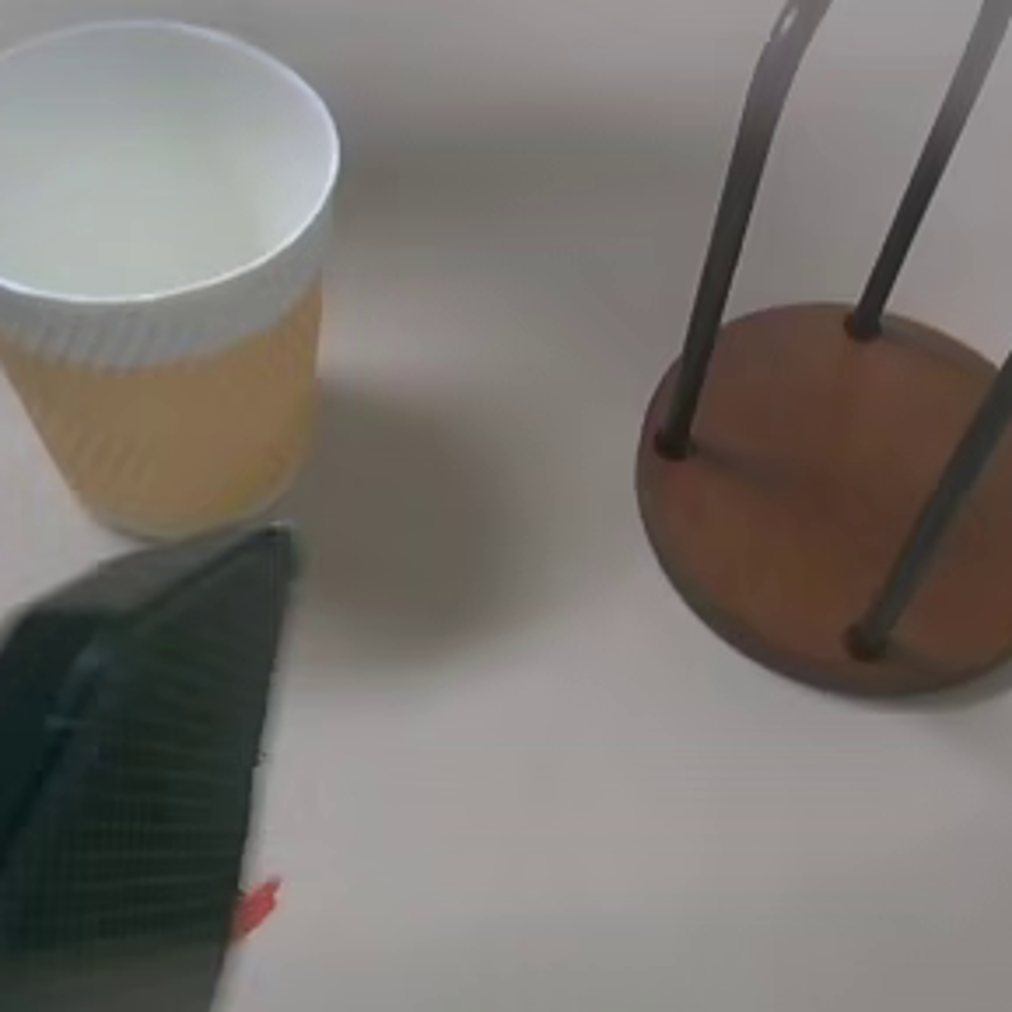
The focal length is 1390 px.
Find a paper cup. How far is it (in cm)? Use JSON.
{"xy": [124, 180], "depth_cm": 27.3}
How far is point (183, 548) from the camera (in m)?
0.092
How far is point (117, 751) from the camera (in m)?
0.070
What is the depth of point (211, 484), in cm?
28.6
